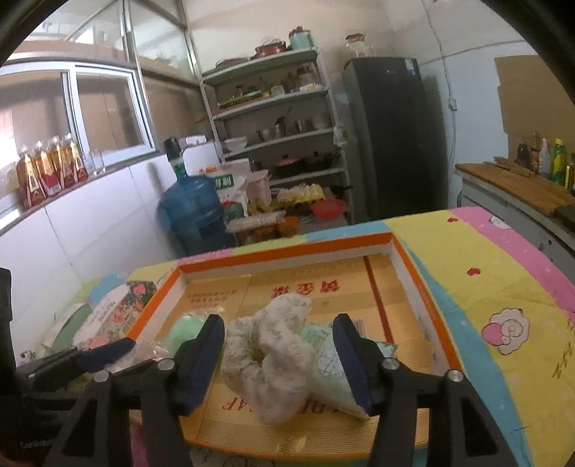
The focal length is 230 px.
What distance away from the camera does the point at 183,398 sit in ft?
0.18

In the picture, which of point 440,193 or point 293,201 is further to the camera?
point 440,193

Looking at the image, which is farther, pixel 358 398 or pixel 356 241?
pixel 356 241

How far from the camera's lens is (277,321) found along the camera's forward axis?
143 mm

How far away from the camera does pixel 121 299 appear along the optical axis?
0.22 meters

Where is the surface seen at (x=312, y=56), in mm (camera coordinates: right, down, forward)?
(226, -1566, 1608)

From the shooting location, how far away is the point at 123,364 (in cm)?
13.1

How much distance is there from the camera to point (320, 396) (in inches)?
4.72

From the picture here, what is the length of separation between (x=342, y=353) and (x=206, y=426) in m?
0.13

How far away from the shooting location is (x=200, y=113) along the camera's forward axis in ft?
6.28

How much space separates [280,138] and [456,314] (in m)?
1.96

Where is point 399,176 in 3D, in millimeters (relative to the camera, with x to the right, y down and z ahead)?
(890, -475, 1681)

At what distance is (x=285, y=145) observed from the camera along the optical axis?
2.07 m

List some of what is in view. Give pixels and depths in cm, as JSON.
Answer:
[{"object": "pale green tissue pack", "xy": [329, 367], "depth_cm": 12.7}]

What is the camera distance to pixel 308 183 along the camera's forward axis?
2021 mm

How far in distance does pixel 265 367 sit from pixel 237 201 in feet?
4.14

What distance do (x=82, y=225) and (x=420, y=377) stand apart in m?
0.82

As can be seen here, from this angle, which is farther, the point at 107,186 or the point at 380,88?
the point at 380,88
